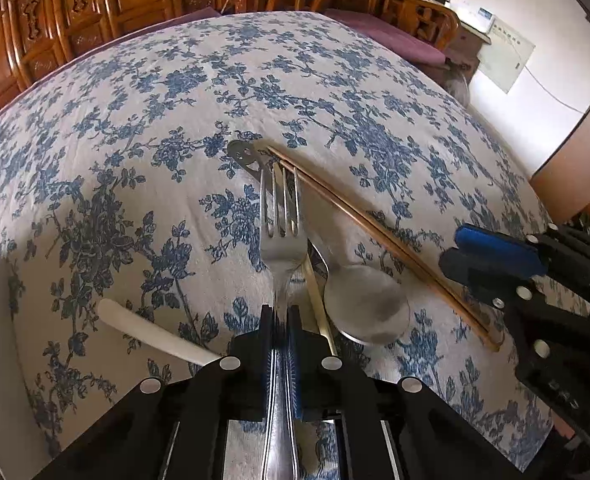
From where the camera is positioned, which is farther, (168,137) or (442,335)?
(168,137)

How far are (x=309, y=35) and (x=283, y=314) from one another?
0.417 m

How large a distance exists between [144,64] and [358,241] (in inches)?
13.48

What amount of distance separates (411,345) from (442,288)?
4.4 centimetres

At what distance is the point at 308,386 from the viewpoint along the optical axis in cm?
7.1

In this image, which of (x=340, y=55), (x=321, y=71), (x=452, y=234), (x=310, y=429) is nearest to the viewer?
(x=310, y=429)

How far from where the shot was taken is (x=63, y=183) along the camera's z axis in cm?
14.6

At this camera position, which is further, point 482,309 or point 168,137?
point 168,137

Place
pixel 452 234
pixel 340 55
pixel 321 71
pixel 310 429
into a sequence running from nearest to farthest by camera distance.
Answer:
1. pixel 310 429
2. pixel 452 234
3. pixel 321 71
4. pixel 340 55

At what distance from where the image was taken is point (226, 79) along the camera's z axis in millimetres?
223

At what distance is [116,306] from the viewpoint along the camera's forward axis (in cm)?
10.9

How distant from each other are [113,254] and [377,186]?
182 mm

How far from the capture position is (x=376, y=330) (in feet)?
0.379

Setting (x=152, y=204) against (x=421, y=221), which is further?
(x=421, y=221)

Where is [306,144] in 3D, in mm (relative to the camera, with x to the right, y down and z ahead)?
(9, -73, 187)

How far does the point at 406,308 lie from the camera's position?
124 millimetres

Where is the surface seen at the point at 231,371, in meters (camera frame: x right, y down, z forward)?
(-0.020, 0.042, 0.072)

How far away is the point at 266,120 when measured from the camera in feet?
0.640

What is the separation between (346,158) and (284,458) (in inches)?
7.70

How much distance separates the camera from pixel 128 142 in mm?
170

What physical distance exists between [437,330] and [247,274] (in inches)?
4.69

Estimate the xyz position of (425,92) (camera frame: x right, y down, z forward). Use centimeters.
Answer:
(17.8, -19.8, 27.4)

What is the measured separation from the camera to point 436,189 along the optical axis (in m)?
0.187
